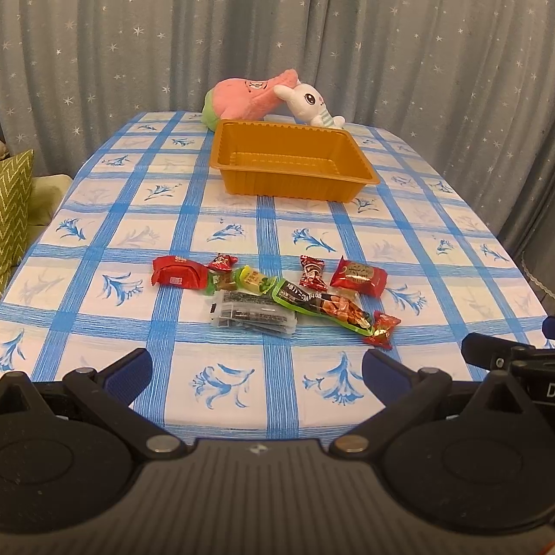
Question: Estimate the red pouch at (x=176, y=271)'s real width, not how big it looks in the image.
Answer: around 3.2 centimeters

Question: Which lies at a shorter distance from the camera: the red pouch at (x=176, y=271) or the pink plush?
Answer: the red pouch

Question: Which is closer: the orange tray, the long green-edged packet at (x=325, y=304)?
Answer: the long green-edged packet

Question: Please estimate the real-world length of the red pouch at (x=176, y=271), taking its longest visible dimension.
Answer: around 6.2 centimeters

